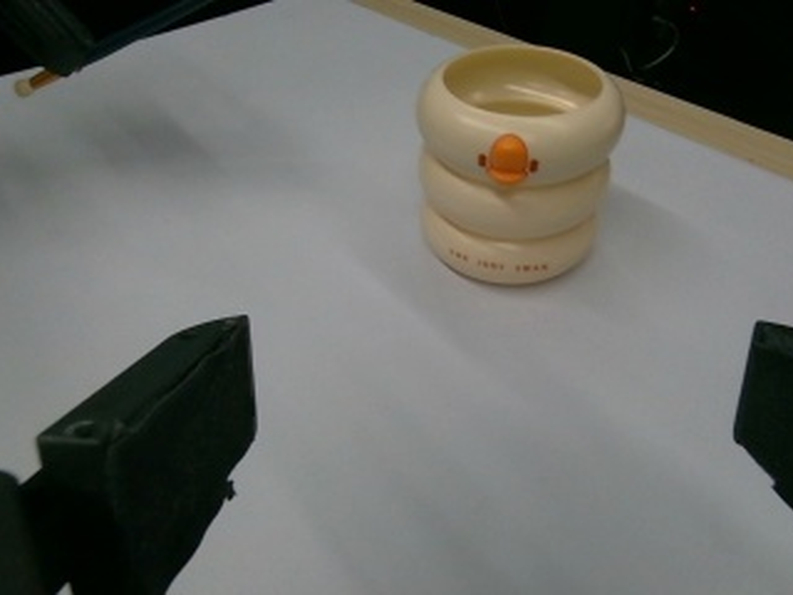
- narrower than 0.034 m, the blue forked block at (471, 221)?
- Not found.
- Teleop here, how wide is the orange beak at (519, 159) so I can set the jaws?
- 0.018 m.
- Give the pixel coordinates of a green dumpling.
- Not visible.
